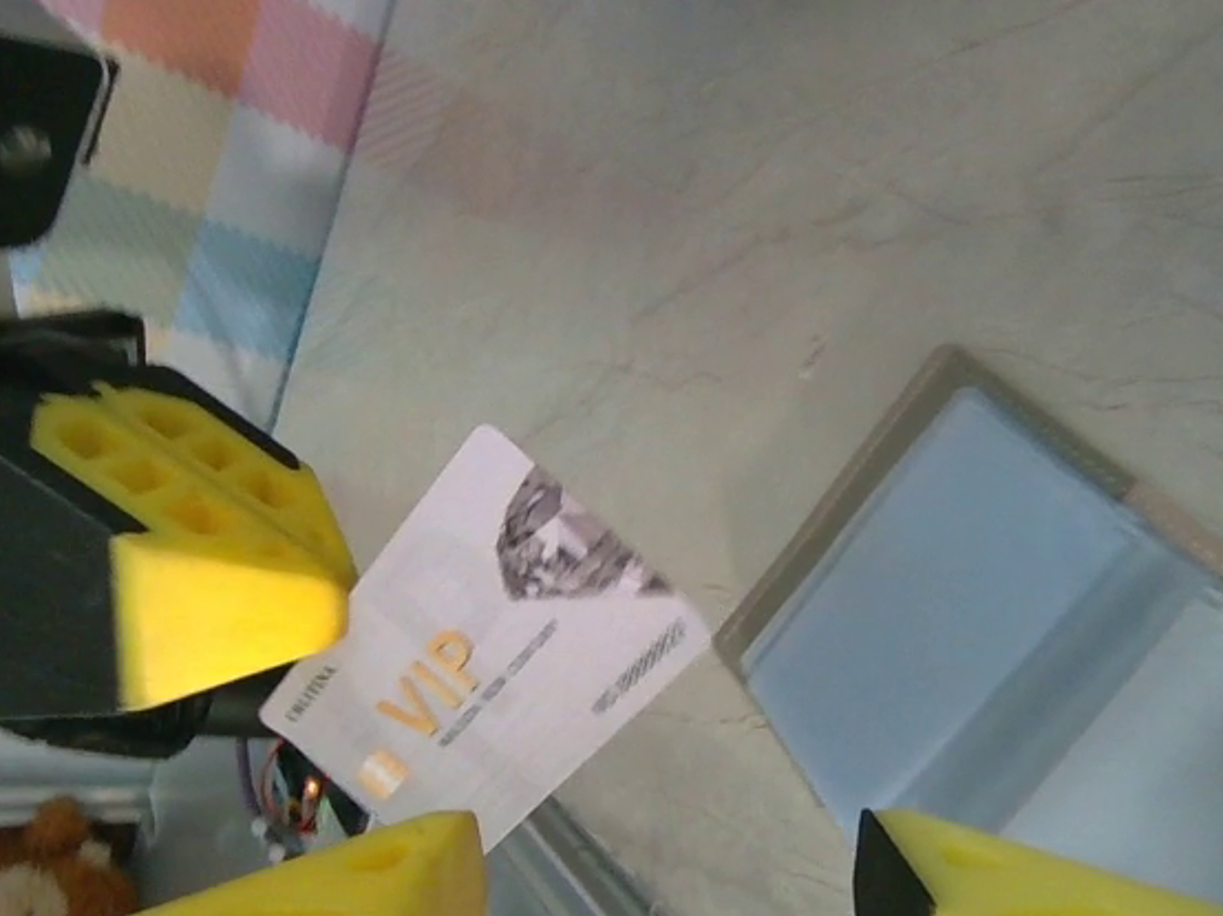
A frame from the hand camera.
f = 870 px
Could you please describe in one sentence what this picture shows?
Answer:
Yellow-tipped grippers are seen around a pale, marble-patterned surface, with one at the left touching or holding a light-coloured card, an open holder with clear plastic sleeves at the right, and a pastel checked fabric at the upper left.
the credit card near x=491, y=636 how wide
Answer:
0.053 m
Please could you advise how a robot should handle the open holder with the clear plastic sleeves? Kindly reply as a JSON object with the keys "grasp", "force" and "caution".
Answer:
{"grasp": "pinch the cover along its outer edge", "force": "gentle", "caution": "avoid creasing or tearing the thin clear sleeves"}
